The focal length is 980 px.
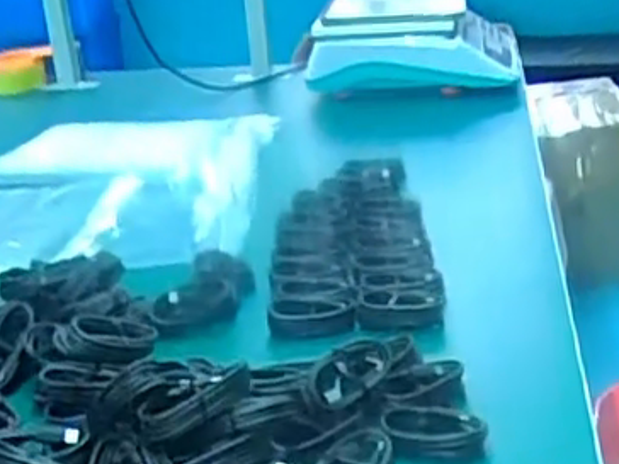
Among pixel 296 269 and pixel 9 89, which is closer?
pixel 296 269

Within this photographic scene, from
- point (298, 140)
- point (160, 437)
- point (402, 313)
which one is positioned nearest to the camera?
point (160, 437)

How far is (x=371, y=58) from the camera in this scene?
1.39 meters

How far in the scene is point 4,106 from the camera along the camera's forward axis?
63.18 inches

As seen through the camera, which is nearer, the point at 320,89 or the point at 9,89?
the point at 320,89

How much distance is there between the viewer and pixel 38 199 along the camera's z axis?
1224mm

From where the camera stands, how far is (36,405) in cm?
76.0

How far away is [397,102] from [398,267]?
534mm

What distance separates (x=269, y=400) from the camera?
657mm

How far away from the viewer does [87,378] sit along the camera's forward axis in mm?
724

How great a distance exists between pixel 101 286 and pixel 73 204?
395 mm

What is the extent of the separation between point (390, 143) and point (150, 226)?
33.2 cm

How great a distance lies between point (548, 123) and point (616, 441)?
1.17m

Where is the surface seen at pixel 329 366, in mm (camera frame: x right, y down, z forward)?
(15, 97, 714)

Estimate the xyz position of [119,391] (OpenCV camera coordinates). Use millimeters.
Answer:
(-117, 100, 636)

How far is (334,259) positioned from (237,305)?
108 mm

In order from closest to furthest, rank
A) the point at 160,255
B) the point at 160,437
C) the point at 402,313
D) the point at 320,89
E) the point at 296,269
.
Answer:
the point at 160,437 < the point at 402,313 < the point at 296,269 < the point at 160,255 < the point at 320,89

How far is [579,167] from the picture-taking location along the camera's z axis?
2.34 m

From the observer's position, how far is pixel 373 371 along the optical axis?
725mm

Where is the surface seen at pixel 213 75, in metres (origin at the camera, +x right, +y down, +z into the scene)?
(-0.145, -0.238, 1.510)

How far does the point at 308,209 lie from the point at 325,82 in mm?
429

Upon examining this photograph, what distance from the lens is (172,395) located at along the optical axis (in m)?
0.64
